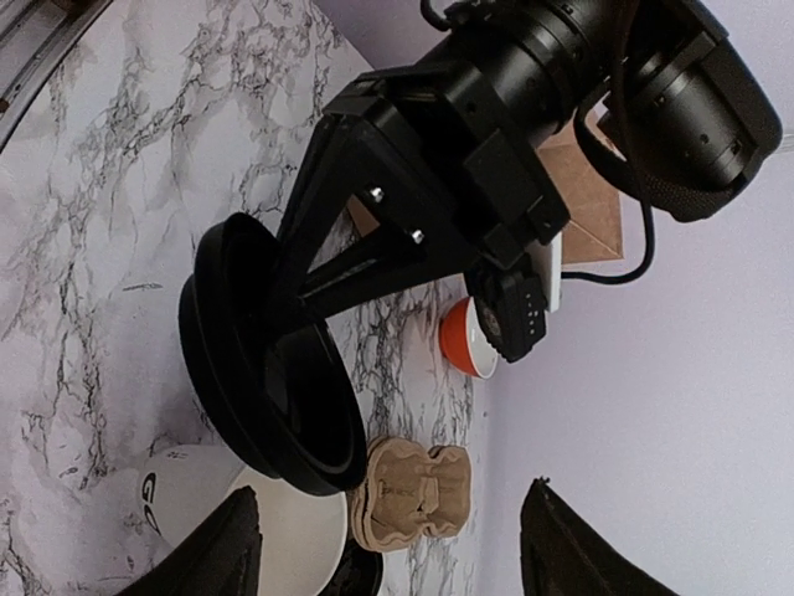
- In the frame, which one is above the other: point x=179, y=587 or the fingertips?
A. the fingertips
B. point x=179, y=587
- A
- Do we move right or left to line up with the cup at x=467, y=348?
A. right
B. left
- A
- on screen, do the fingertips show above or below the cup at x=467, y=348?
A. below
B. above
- A
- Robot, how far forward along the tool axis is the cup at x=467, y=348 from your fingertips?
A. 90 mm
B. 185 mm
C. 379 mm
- C
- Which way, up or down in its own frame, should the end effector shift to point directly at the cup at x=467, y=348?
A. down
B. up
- A
